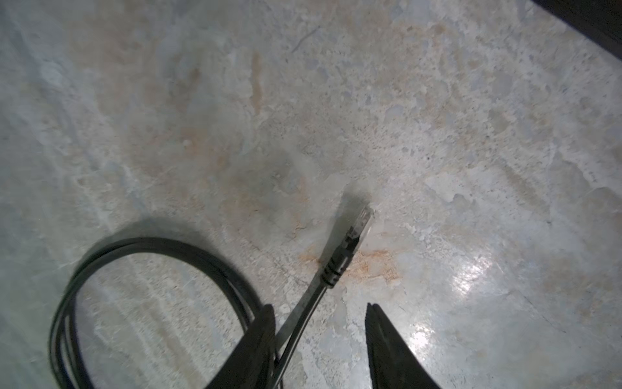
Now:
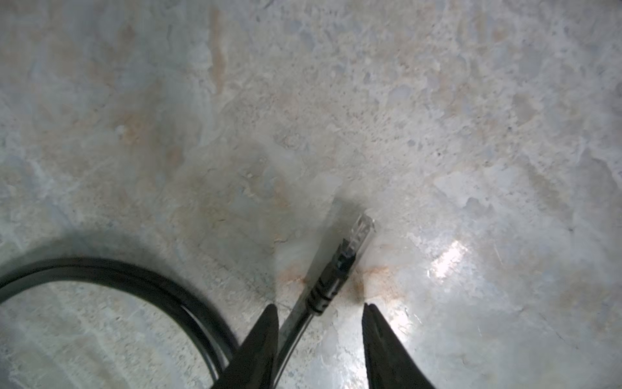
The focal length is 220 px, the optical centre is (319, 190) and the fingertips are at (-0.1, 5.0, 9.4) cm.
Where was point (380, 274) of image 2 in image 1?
[381, 257]
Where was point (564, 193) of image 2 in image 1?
[540, 190]
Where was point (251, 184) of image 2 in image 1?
[279, 182]
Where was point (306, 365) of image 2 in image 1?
[321, 333]
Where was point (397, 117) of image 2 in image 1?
[393, 129]
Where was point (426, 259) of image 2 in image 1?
[421, 245]
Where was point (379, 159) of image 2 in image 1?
[379, 162]
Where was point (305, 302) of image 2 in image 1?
[319, 278]
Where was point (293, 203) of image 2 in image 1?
[311, 197]
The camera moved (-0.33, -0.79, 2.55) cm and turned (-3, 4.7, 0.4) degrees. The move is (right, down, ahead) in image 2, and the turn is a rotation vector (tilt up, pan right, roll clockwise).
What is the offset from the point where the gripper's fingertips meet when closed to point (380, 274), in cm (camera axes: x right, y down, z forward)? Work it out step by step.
In image 1: (381, 257)
Lens distortion: small
With the camera's turn undone = (381, 257) rotated by (3, -4.7, -0.4) degrees = (362, 243)
Disparity in y = 243 - 274 = -31 px
Pixels from centre = 243 - 190 = 53 px
Depth = (focal length × move down - pixels from centre × move ahead) / disparity = (220 × (-0.79) - 53 × 2.55) / (-31) = (-173.8 - 135.15) / (-31) = -308.95 / (-31) = 10.0 cm
Right of the camera ≈ 2.7 cm
Down from the camera ≈ 3.6 cm
Offset = (right, down, depth) - fingertips = (2.7, 3.6, 10.0) - (-0.1, 5.0, 9.4) = (2.8, -1.4, 0.6) cm
If I closed now, would that point be between the fingertips? maybe
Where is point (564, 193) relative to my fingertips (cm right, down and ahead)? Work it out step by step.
In image 1: (540, 190)
Lens distortion: small
With the camera's turn undone = (540, 190) rotated by (3, -4.7, -0.4) degrees = (507, 178)
Disparity in x = 507 - 564 = -57 px
Pixels from centre = 507 - 319 = 188 px
Depth = (focal length × move right - pixels from centre × move ahead) / disparity = (220 × (-0.33) - 188 × 2.55) / (-57) = (-72.6 - 479.4) / (-57) = -552 / (-57) = 9.7 cm
Right of the camera = (x - centre x) × depth / focal length = (564 - 319) × 9.7 / 220 = 10.8 cm
Down from the camera = (y - centre y) × depth / focal length = (193 - 190) × 9.7 / 220 = 0.1 cm
Offset = (right, down, depth) - fingertips = (10.8, 0.1, 9.7) - (-0.1, 5.0, 9.4) = (10.9, -4.9, 0.3) cm
If I closed now, would that point be between the fingertips? no
